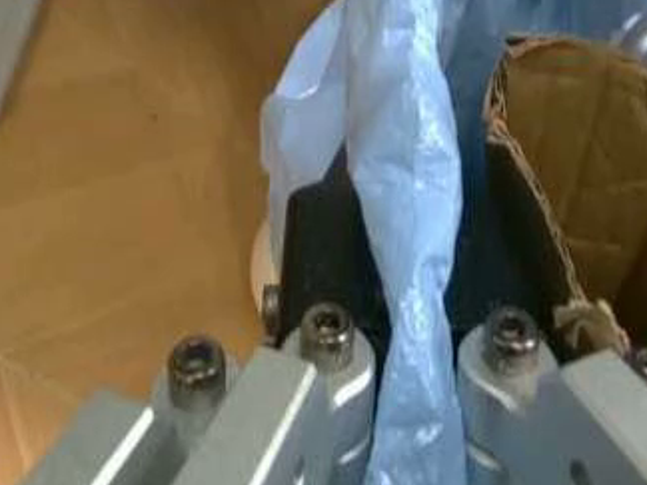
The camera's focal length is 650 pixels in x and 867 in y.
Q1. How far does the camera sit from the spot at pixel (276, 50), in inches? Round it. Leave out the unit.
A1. 46

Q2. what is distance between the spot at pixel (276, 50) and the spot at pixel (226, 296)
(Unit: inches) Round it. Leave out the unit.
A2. 15

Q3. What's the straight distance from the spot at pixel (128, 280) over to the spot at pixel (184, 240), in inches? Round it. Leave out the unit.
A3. 4

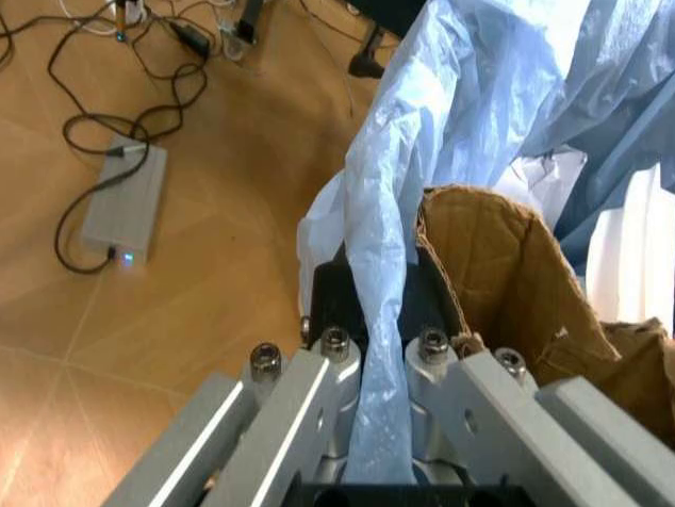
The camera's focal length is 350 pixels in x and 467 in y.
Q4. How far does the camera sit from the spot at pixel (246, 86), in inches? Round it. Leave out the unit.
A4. 50

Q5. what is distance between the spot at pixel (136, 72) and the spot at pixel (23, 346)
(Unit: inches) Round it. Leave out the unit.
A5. 27

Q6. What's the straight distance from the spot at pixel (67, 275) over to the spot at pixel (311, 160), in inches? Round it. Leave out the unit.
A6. 30

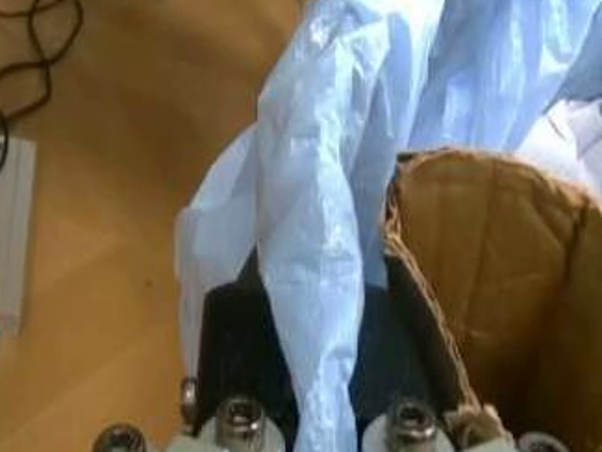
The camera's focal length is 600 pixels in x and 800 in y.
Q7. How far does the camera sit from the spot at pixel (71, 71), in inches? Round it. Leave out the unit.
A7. 45

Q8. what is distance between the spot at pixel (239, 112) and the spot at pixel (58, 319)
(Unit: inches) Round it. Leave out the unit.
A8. 22

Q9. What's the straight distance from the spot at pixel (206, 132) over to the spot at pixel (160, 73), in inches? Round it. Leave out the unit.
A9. 5

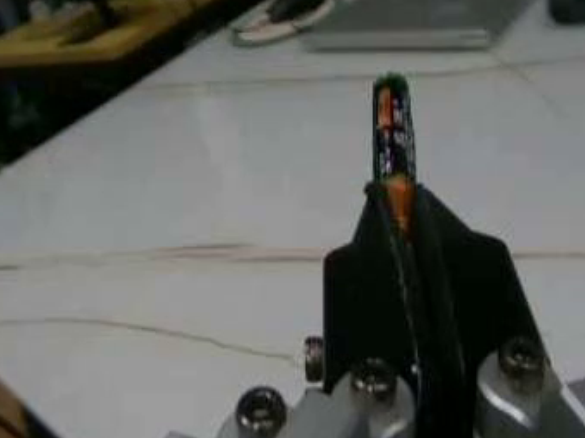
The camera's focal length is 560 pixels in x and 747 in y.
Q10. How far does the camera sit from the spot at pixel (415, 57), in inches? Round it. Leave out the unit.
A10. 28

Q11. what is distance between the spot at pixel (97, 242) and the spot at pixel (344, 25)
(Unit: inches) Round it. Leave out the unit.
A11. 17

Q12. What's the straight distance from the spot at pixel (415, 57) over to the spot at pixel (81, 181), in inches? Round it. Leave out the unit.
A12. 18

